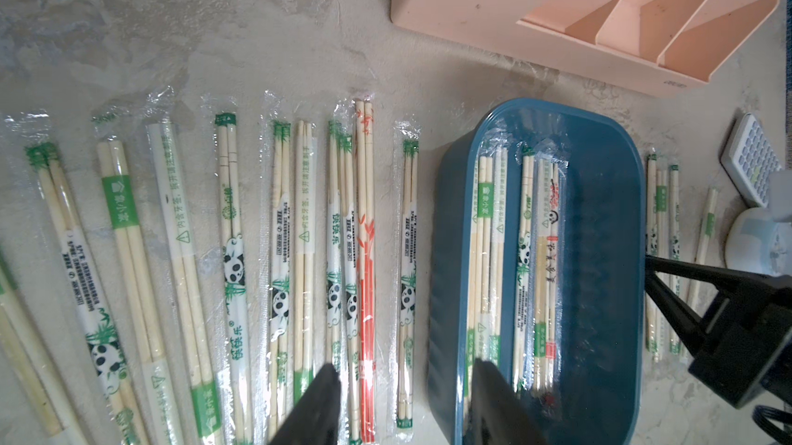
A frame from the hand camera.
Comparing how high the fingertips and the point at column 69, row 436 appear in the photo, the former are higher.
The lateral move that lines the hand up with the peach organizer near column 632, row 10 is 8.0 inches to the right.
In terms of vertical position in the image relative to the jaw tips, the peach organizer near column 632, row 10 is further up.
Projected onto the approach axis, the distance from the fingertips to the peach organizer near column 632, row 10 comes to 10.5 inches.
